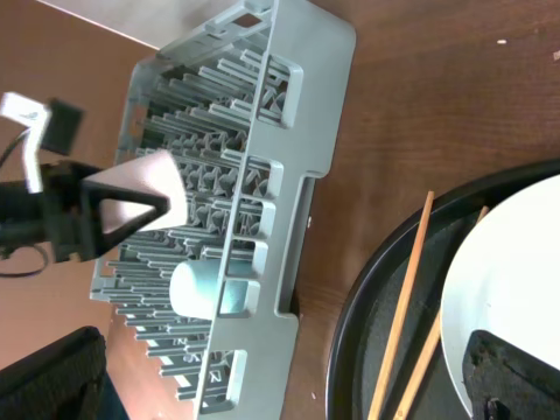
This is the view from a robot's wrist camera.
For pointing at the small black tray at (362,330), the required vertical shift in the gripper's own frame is down.
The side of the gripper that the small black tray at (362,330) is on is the right.
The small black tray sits 33.6cm from the camera.
